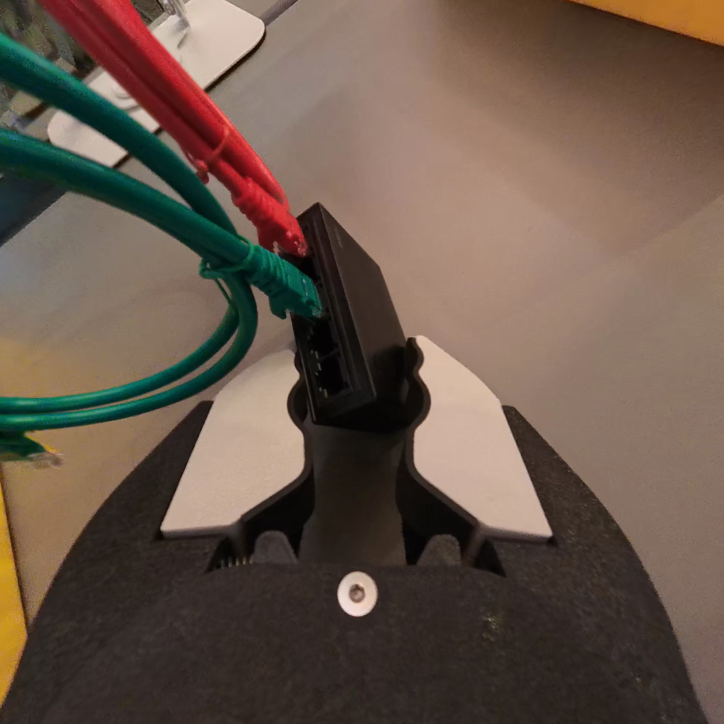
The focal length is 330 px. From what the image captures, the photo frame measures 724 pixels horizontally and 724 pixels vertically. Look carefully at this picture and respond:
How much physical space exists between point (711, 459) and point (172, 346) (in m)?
0.256

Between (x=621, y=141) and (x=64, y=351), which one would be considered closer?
(x=621, y=141)

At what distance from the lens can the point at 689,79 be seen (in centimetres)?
16.3

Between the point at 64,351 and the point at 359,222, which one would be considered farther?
the point at 64,351

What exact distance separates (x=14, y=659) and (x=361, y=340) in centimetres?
21.9

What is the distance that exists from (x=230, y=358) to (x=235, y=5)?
0.426m

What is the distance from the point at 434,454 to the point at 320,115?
0.258 metres

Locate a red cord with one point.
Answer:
[266,218]

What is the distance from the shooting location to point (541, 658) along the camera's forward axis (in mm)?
43

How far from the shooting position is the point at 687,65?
0.545 feet

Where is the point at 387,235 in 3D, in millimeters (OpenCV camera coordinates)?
(14, -70, 184)

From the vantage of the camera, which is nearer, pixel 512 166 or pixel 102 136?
pixel 512 166

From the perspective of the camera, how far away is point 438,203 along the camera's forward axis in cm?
18.1

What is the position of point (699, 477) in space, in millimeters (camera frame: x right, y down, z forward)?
(115, 39, 112)

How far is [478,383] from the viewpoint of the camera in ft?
0.332

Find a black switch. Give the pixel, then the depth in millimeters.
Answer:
[351, 277], 123 millimeters

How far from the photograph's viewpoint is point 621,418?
124 mm

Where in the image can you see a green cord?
[292, 281]

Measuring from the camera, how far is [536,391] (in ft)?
0.445

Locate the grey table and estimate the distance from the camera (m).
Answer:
(542, 184), 0.167 m

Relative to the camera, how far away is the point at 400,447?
0.470 feet
